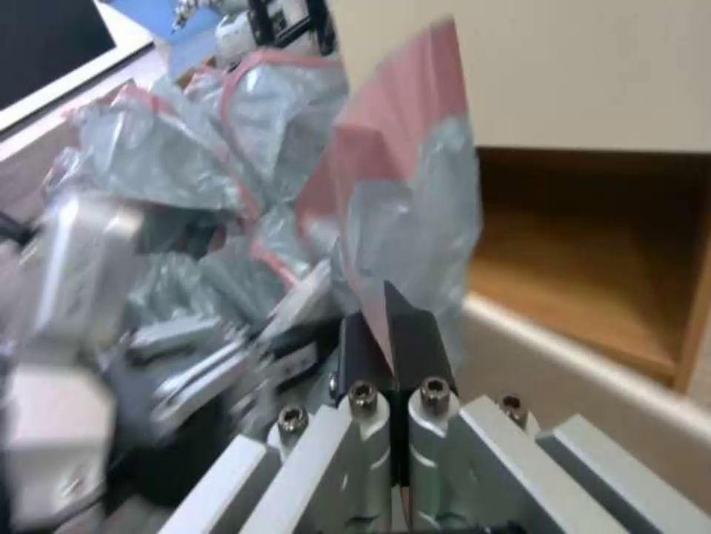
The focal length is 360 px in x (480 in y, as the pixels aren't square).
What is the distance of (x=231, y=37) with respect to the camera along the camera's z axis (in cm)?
210.9

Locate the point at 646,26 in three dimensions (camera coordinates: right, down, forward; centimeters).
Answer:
(22.6, -14.4, 27.9)

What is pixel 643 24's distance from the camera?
0.279 meters

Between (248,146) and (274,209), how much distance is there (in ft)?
0.289

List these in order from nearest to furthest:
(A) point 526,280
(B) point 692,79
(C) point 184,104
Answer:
(B) point 692,79 < (A) point 526,280 < (C) point 184,104

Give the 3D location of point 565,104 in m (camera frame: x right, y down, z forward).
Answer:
(0.198, -0.119, 0.340)

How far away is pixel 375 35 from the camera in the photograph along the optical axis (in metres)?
0.415

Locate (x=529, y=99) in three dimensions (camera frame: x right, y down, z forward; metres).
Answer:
(0.171, -0.128, 0.356)

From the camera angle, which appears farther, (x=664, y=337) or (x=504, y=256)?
(x=504, y=256)

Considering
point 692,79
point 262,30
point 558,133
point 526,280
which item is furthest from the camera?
point 262,30

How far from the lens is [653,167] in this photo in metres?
0.592

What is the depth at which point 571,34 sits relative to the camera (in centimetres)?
30.8

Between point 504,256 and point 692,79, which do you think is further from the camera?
point 504,256

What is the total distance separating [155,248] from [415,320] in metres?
0.675

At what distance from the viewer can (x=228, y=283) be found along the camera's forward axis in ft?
1.801

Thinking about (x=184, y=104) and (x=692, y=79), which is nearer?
(x=692, y=79)

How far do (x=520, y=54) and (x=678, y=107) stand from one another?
12.9 centimetres

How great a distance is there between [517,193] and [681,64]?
0.401 meters

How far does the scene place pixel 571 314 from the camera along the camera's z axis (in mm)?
495

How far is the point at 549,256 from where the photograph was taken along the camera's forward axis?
56.7 cm

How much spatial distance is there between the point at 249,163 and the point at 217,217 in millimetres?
113

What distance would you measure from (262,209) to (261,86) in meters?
0.156

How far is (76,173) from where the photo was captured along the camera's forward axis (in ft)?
2.022
